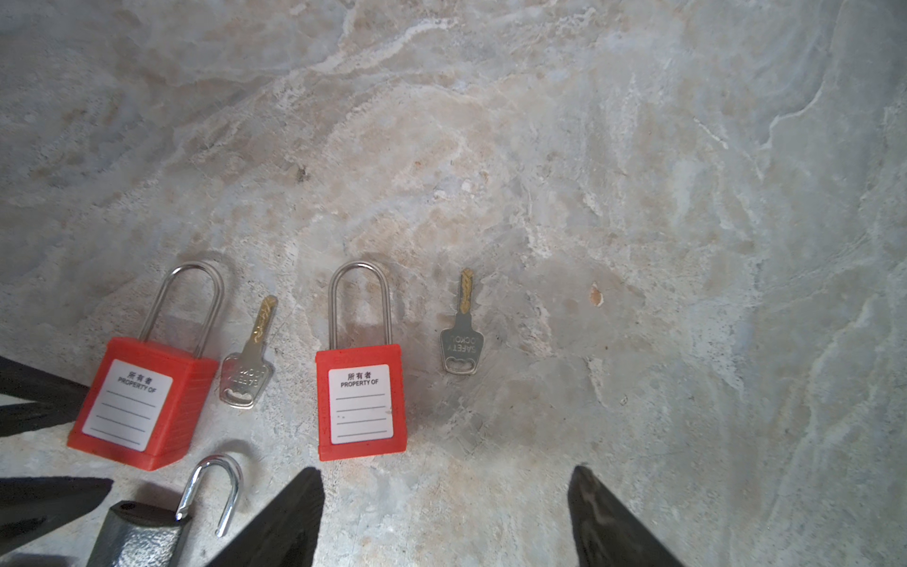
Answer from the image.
With x increasing toward the image's left edge, which of the key at 461,341 or the shackle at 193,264 has the smaller x?
The key
Suppose a fan blew on the shackle from the side that faces away from the centre of the picture. Which way would it get pushed, right or left?
Right
A vertical line starts at the photo's centre and slides sideways. To reach a side edge without ever crossing the red padlock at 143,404, which way should it slide, left or right?
Right
If the image were flipped only top to bottom, which side of the key at 461,341 would the red padlock be on, right or left?
Left
